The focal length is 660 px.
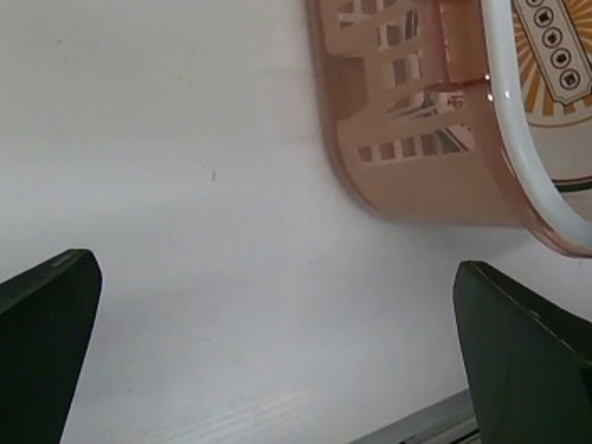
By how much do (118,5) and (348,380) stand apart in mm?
272

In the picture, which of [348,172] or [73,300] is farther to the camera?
[348,172]

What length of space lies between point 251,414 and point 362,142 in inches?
6.92

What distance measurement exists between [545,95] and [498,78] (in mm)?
123

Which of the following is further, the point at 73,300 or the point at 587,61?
the point at 587,61

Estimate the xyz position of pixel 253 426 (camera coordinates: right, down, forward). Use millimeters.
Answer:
(-25, 120, 395)

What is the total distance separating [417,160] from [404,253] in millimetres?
125

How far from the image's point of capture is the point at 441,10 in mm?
296

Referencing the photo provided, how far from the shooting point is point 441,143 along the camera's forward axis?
338 mm

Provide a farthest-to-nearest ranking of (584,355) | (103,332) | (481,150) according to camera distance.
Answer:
(103,332) → (481,150) → (584,355)

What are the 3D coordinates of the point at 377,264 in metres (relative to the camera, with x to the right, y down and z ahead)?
(0.057, 0.029, 0.460)

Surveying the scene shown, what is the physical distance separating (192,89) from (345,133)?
0.329ft

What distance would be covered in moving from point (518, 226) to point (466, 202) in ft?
0.098

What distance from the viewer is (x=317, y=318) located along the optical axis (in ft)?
1.400

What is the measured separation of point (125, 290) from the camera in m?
0.352

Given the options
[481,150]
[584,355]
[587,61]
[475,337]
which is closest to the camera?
[584,355]

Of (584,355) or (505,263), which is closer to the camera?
(584,355)

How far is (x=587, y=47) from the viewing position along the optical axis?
378mm

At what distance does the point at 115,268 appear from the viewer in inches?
13.75

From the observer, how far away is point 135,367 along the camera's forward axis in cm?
35.4

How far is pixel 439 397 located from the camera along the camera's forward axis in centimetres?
49.0

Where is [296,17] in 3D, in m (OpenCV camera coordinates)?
(0.001, -0.134, 0.428)

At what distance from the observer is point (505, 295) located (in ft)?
0.384
